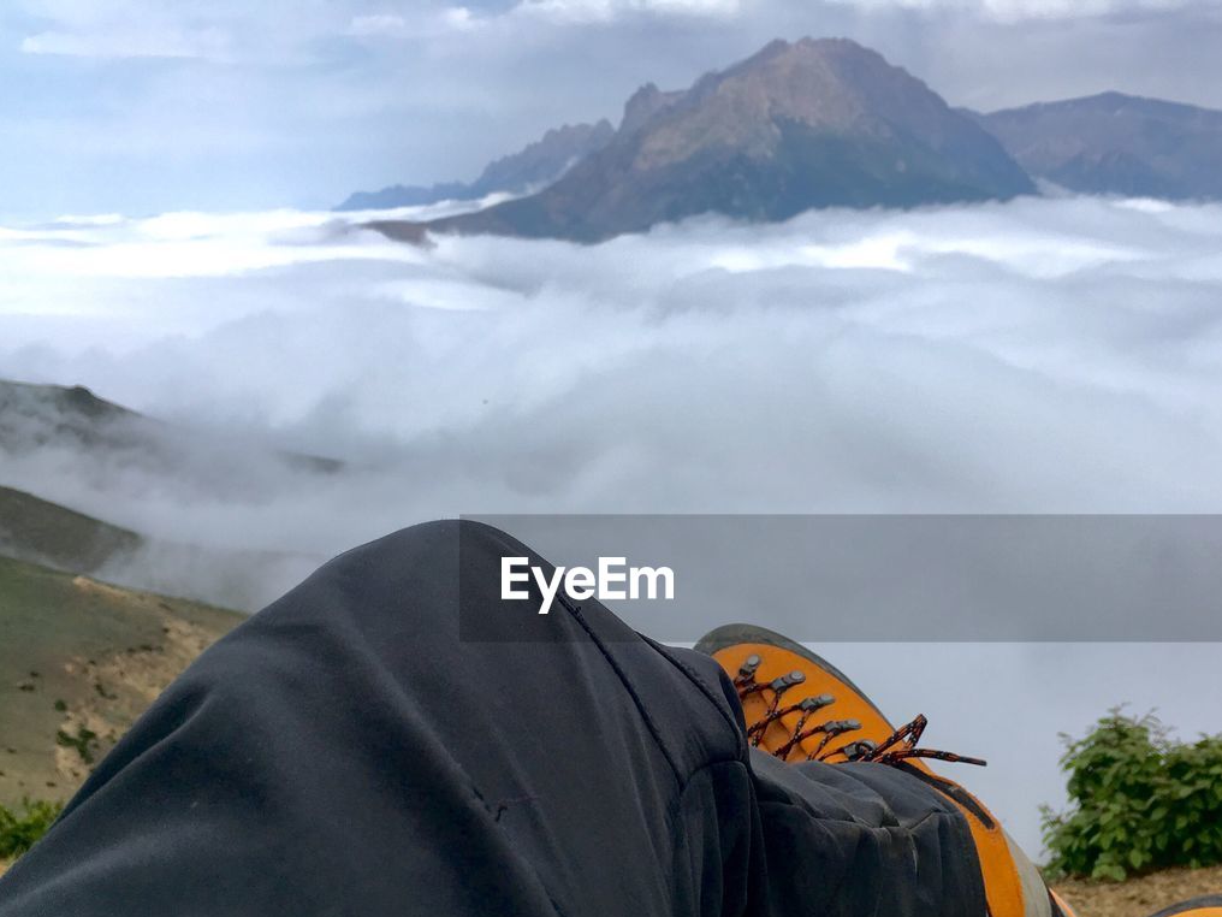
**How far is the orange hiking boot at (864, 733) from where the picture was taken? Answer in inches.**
46.0 inches.

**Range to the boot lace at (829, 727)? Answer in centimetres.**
116.7 centimetres.

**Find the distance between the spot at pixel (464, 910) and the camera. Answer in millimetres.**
718 millimetres.

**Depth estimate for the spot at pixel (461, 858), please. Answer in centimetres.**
72.8 centimetres.

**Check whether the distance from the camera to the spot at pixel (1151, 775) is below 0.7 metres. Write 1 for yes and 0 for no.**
0

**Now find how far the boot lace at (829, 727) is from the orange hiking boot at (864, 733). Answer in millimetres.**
21 millimetres.

